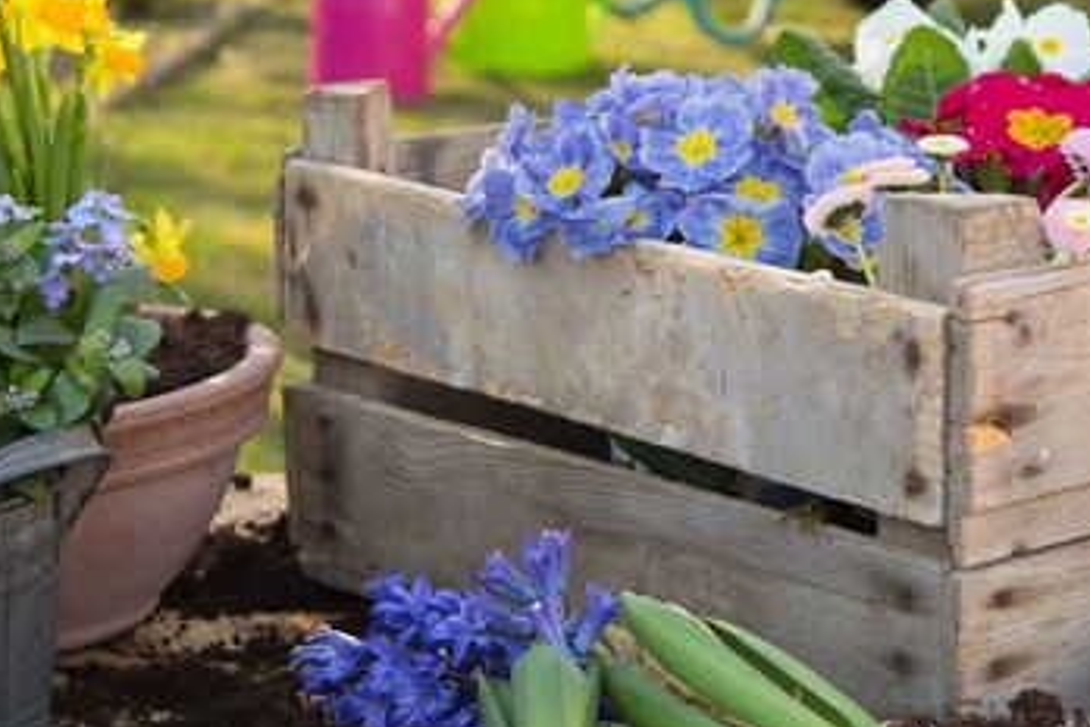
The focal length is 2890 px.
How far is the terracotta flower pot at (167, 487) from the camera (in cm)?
302.9
